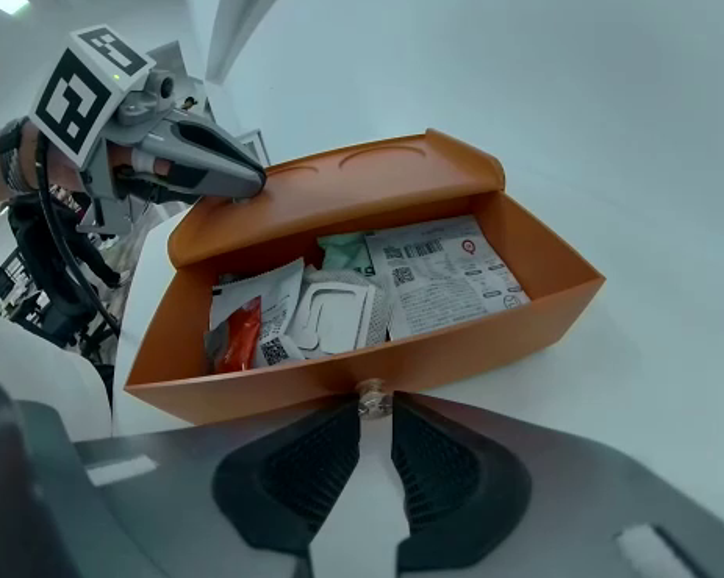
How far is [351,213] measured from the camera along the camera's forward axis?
0.15 m

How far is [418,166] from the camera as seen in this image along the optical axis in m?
0.18

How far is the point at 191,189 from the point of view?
0.515ft

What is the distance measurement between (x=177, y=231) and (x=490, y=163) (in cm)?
24.2

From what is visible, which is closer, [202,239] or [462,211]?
[202,239]

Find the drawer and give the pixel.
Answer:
(397, 339)

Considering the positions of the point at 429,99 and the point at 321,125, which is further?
the point at 321,125

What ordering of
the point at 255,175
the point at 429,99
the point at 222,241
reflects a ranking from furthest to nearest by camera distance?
1. the point at 429,99
2. the point at 255,175
3. the point at 222,241

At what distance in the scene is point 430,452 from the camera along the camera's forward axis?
7.4 centimetres

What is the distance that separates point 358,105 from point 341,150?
1.813ft

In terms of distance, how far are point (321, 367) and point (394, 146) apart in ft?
0.73

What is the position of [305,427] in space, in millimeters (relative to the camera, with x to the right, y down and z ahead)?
(-20, 48, 76)

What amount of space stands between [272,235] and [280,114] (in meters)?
1.40

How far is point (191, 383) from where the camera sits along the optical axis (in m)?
0.11

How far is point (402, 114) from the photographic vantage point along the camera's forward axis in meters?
0.50

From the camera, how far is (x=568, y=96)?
0.659ft

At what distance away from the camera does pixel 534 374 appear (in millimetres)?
138

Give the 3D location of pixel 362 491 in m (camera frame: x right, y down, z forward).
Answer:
(-0.002, 0.128, 0.123)
